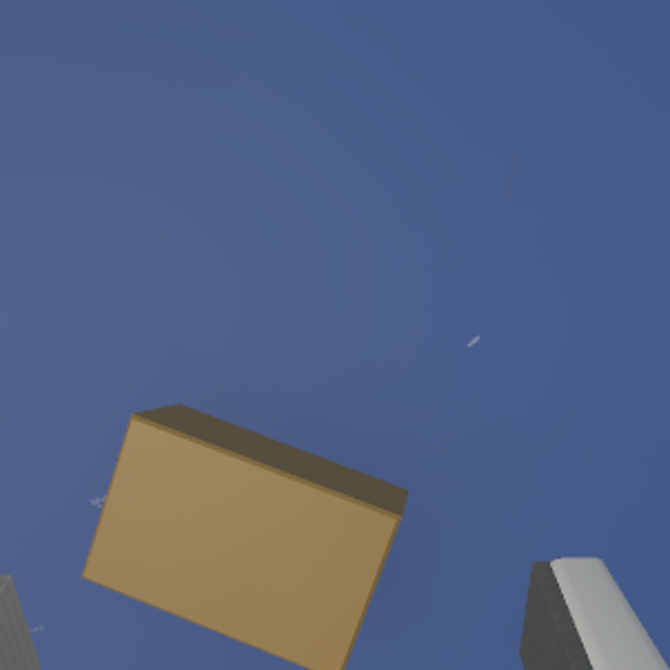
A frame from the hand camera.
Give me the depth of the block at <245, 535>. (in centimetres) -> 10.6
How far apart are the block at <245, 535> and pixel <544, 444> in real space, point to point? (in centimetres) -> 5.4
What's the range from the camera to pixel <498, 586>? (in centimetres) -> 12.0
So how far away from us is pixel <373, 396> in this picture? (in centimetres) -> 12.5
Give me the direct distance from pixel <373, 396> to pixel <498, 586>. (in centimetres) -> 4.1
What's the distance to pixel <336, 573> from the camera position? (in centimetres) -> 10.3
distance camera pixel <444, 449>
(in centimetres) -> 12.2
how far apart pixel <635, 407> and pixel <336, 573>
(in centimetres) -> 5.8
